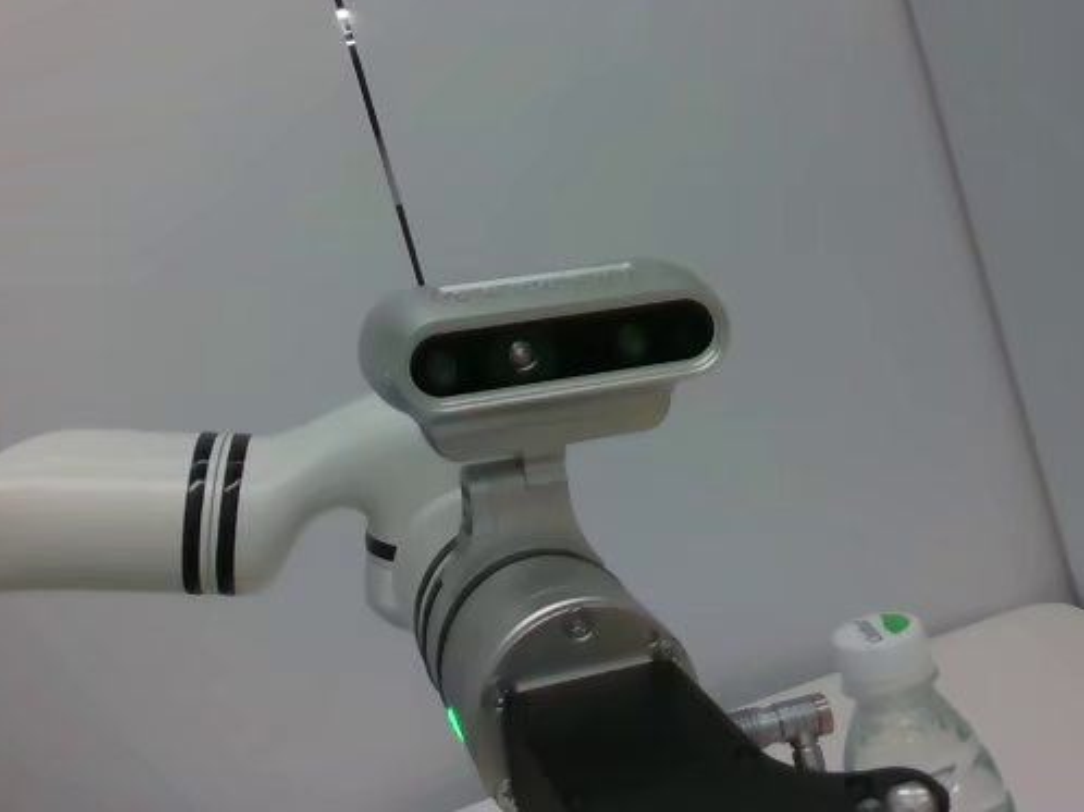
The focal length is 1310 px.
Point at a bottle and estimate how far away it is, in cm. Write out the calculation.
Pixel: (908, 726)
Edge pixels: (844, 763), (952, 705)
Span in the image = √((952 - 844)² + (763 - 705)²) = 123 px
Actual span ≈ 4.2 cm
Depth = focal length × actual span / span in the image = 1310 × 4.2 / 123 = 44.7 cm
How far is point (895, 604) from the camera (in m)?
0.909
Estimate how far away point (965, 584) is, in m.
0.914
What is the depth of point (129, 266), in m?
0.807
